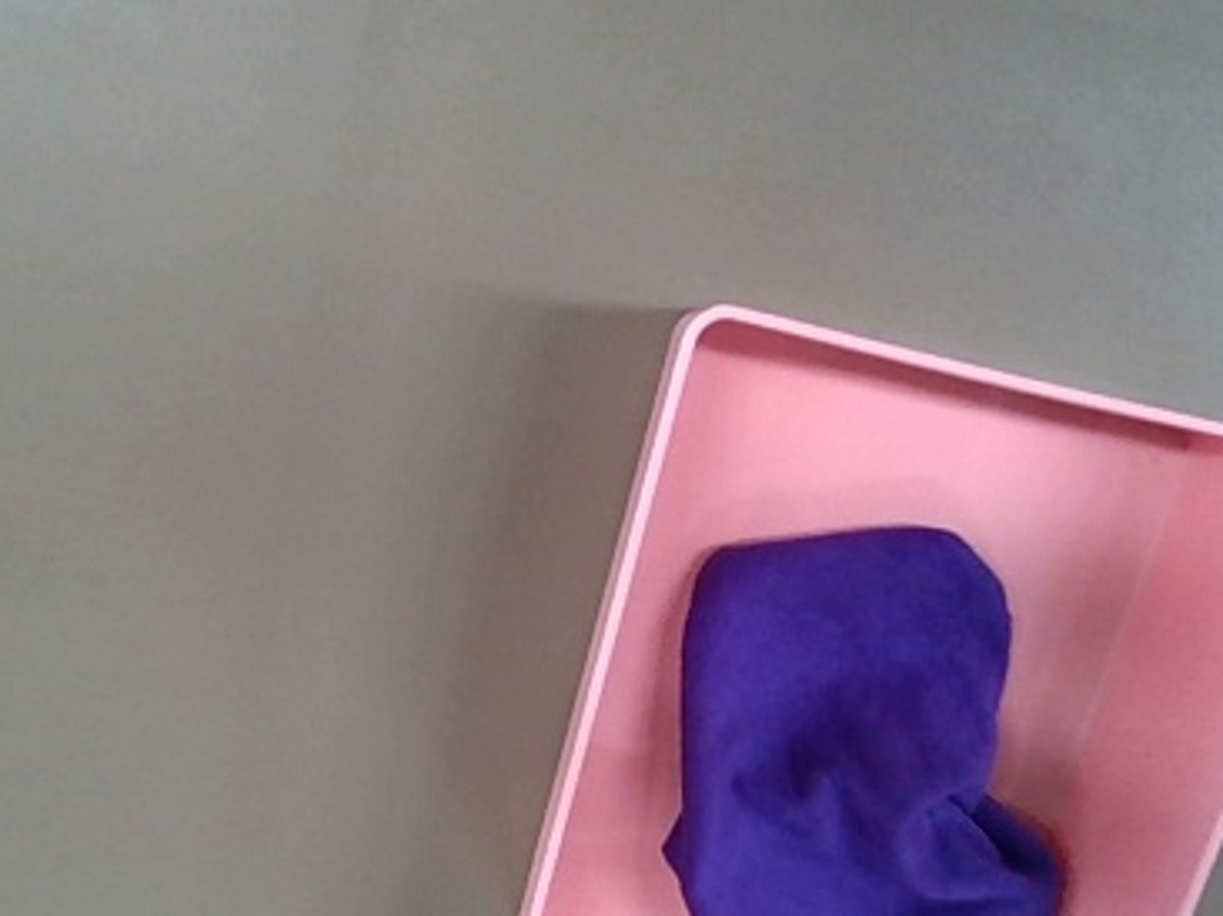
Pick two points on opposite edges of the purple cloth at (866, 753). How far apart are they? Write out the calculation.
Real size ~ 13.5 cm
Edges: (684, 774), (993, 739)
Apparent size = sqrt((993 - 684)**2 + (774 - 739)**2) = 311 px
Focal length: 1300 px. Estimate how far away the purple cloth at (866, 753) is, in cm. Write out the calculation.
Depth = focal length * real size / apparent size = 1300 * 13.5 / 311 = 56.4 cm
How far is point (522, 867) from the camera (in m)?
0.60
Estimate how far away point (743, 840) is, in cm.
54.8
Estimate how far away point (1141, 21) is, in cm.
49.6
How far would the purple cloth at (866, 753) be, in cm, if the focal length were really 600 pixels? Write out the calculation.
Depth = focal length * real size / apparent size = 600 * 13.5 / 311 = 26.0 cm
